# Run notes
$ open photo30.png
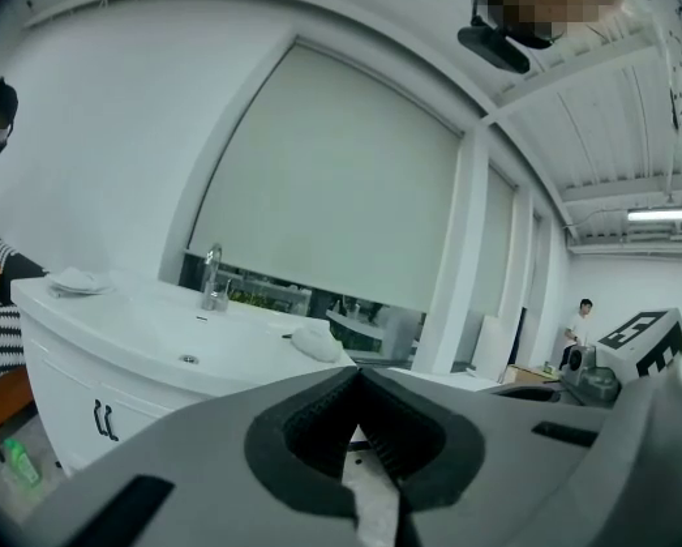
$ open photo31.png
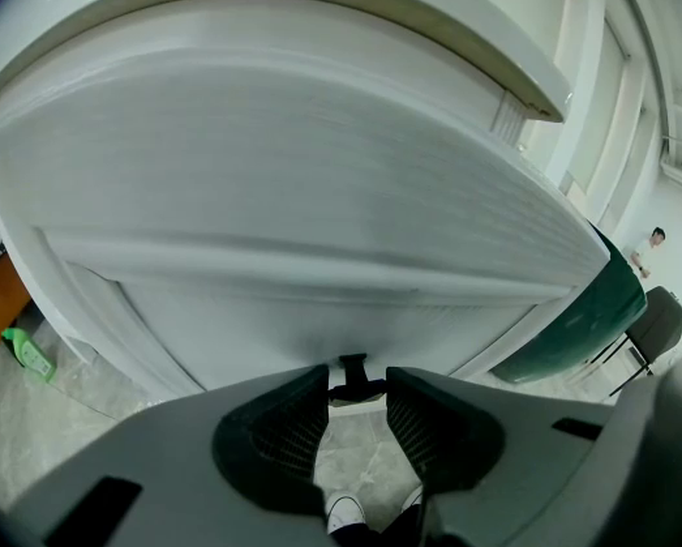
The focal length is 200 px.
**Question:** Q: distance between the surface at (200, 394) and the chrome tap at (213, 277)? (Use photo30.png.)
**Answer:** 18.4 inches

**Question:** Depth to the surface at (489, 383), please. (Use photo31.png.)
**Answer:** 25.2 inches

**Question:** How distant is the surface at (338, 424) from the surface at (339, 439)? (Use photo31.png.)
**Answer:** 1.5 inches

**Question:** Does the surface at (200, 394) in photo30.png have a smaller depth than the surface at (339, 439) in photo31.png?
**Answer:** yes

